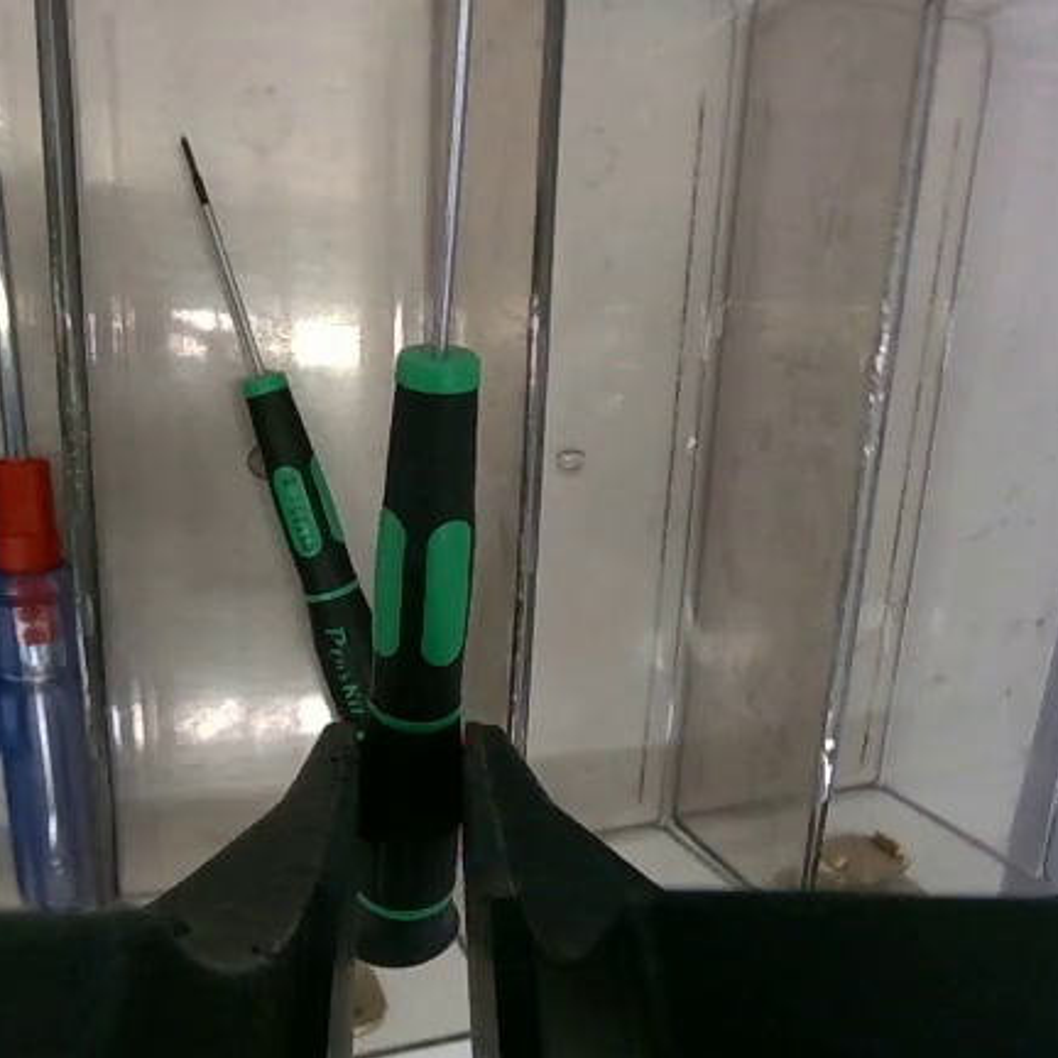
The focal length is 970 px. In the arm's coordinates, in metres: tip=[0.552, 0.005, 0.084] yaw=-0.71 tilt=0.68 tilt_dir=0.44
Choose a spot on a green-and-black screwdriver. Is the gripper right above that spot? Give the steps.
Green-and-black screwdriver: at (302, 500)
Where the gripper would land: (298, 618)
Error right in the image ≈ 0.001 m
Error up in the image ≈ 0.028 m
Image right, in the arm's axes = (cos(yaw), sin(yaw)) = (cos(-0.71), sin(-0.71)) = (0.758, -0.652)
Image up, in the arm's axes = (-sin(yaw), cos(yaw)) = (0.652, 0.758)
Move = error right × image right + error up × image up = 0.001 × (0.758, -0.652) + 0.028 × (0.652, 0.758) = (0.019, 0.021) m
New position = tip + move = (0.552, 0.005) + (0.019, 0.021) = (0.571, 0.026) m
Distance to move = √(0.019² + 0.021²) = 0.028 m
Lined up (within 0.02 m)? 0.028 ≥ 0.02, so no
